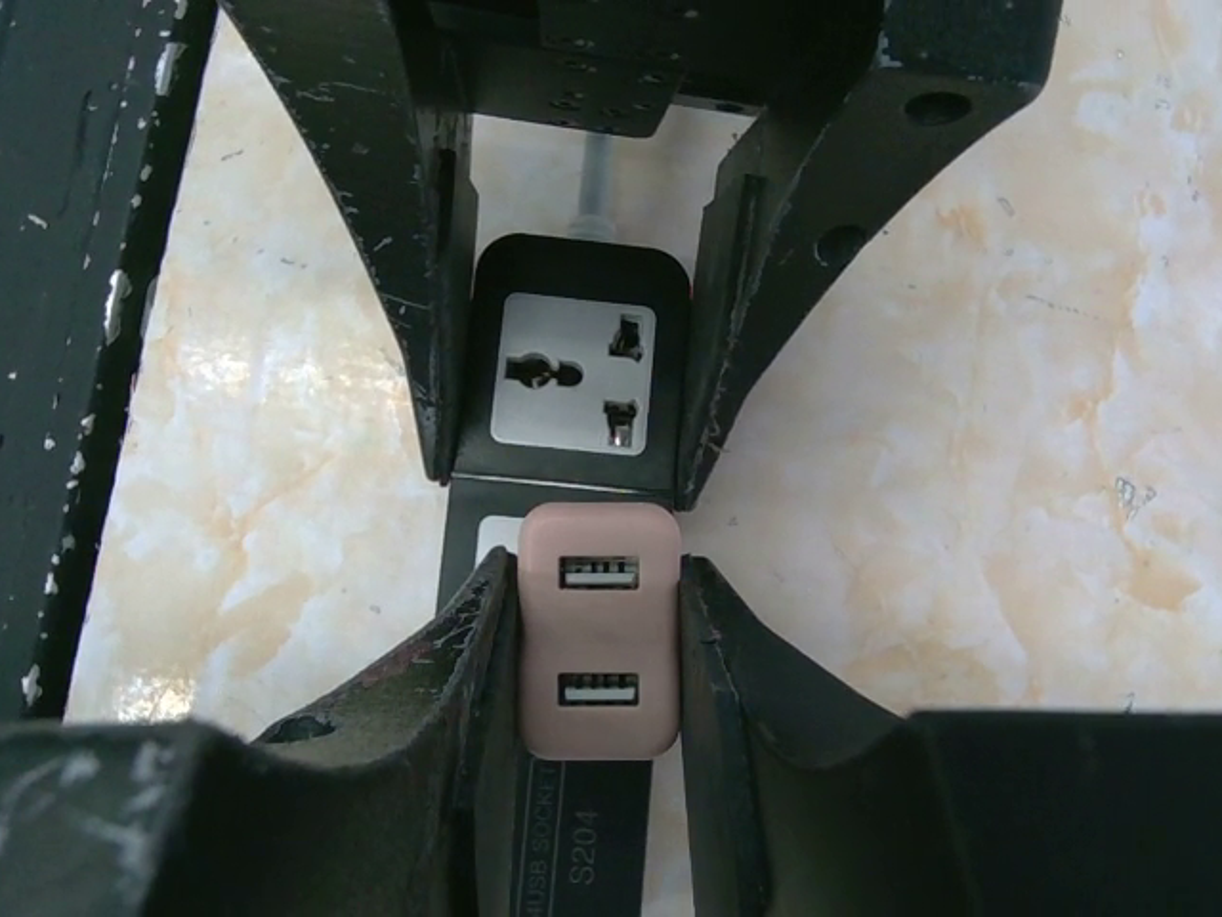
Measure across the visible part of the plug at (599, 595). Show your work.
True size ~ 3.9 cm
Opposite edges: (599, 503), (599, 759)
Size in the image = 759 - 503 = 256 px
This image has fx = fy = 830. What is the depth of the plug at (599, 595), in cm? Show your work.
Depth = focal length * true size / size in the image = 830 * 3.9 / 256 = 12.6 cm
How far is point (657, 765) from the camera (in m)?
0.212
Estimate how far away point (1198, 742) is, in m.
0.034
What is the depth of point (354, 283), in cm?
21.4
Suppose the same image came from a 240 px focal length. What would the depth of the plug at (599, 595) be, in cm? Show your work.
Depth = focal length * true size / size in the image = 240 * 3.9 / 256 = 3.7 cm
